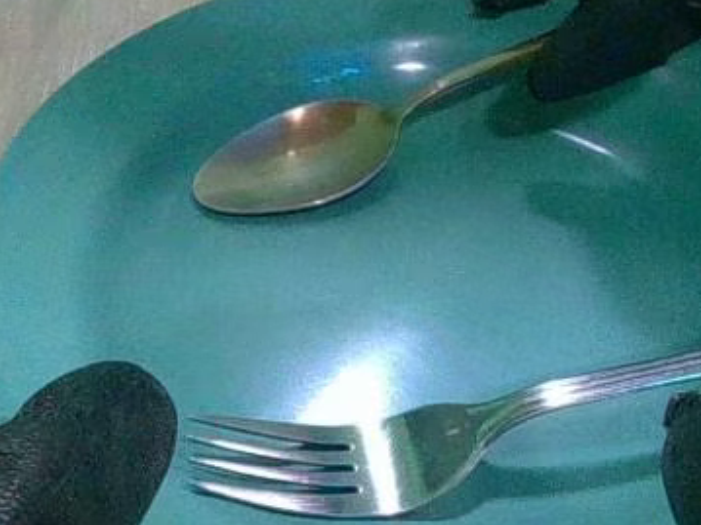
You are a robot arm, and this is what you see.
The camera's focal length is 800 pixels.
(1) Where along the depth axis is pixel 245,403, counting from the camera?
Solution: around 184 millimetres
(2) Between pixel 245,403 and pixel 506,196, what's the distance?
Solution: around 98 millimetres
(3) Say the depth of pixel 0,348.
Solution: around 174 millimetres
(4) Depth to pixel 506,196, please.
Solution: around 230 millimetres
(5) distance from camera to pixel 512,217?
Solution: around 225 millimetres
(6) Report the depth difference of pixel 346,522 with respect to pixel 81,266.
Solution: around -46 millimetres
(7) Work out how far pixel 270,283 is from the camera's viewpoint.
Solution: around 212 millimetres
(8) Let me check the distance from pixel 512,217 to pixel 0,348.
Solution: around 137 millimetres
